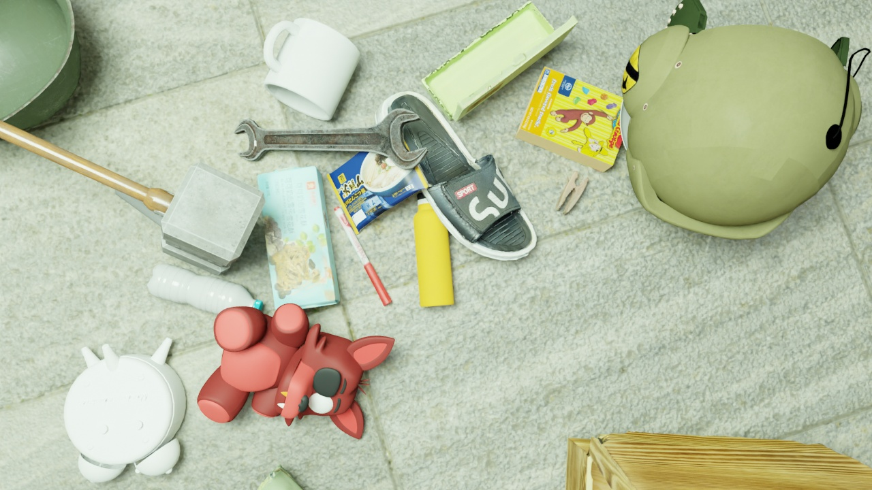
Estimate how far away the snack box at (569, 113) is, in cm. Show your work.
Opposite edges: (528, 104), (621, 141)
Actual size ≈ 13.1 cm
Size in pixels = √((621 − 528)² + (141 − 104)²) = 100 px
Focal length ≈ 630 px
Depth = focal length × actual size / size in pixels = 630 × 13.1 / 100 = 82.5 cm
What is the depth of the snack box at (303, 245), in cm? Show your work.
Opposite edges: (288, 168), (308, 308)
Actual size ≈ 17.7 cm
Size in pixels = √((308 − 288)² + (308 − 168)²) = 141 px
Depth = focal length × actual size / size in pixels = 630 × 17.7 / 141 = 79.1 cm
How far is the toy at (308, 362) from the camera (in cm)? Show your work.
Opposite edges: (214, 321), (386, 359)
Actual size ≈ 20.6 cm
Size in pixels = √((386 − 214)² + (359 − 321)²) = 176 px
Depth = focal length × actual size / size in pixels = 630 × 20.6 / 176 = 73.7 cm
